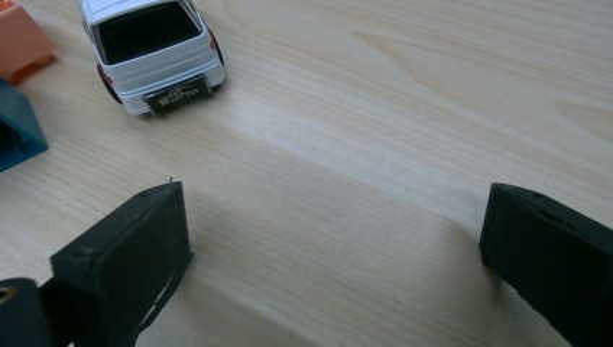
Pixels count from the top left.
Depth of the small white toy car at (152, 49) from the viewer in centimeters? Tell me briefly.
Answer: It's about 10.2 cm away.
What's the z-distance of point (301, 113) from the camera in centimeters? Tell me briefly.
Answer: The camera is 12.1 cm from point (301, 113).
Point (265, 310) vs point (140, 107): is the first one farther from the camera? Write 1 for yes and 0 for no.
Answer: 0
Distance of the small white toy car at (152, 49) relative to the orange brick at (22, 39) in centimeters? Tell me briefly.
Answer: That's roughly 6.3 cm.
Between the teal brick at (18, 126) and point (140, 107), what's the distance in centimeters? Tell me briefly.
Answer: About 3.9 cm.
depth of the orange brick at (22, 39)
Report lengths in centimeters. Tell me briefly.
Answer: The camera is 12.1 cm from the orange brick at (22, 39).
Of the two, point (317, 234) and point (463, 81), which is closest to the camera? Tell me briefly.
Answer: Point (317, 234) is in front.
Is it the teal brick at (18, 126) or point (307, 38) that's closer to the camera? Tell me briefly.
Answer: Closer: the teal brick at (18, 126)
